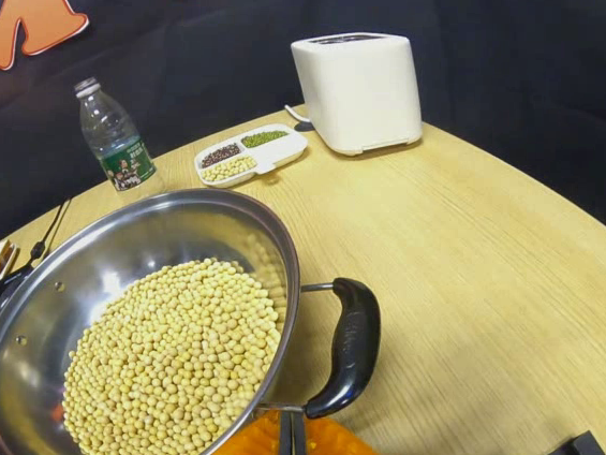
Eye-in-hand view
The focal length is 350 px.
The estimated depth of the point at column 102, row 294 from the camera is 264 mm.
Looking through the camera, the point at column 489, row 454 is about 115 mm away.
In this image, the depth of the point at column 52, row 203 is roughly 613 mm.
